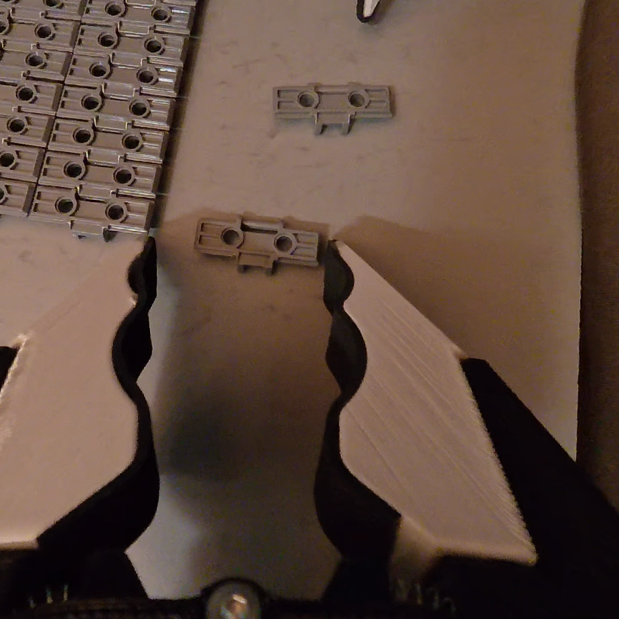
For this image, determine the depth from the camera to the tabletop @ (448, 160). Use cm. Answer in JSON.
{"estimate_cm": 16.7}

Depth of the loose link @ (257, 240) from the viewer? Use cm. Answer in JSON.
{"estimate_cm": 15.4}

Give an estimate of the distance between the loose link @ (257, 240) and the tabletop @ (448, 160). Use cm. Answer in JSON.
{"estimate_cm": 6.8}

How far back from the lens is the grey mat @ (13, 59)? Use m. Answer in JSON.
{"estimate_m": 0.151}

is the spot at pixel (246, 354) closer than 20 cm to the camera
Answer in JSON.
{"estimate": true}

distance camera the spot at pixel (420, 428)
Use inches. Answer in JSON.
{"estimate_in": 3.2}

